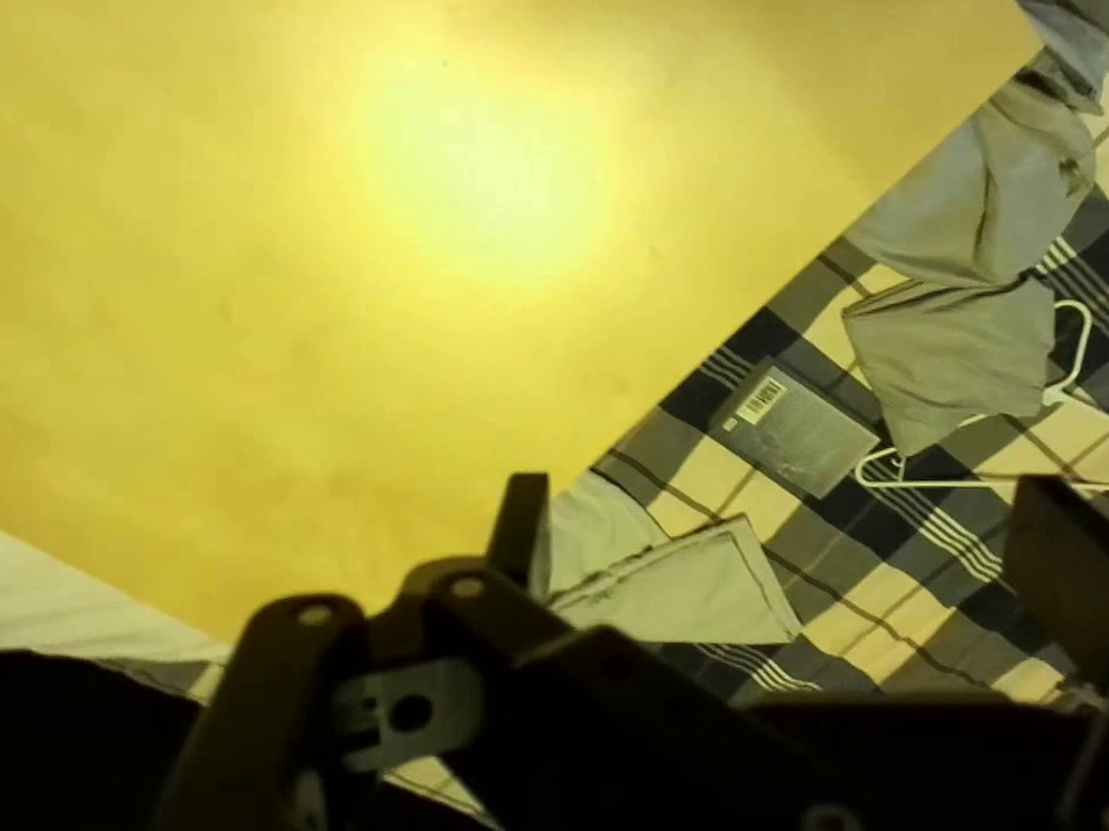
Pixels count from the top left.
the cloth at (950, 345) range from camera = 91.8cm.
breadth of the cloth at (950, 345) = 19.8cm.
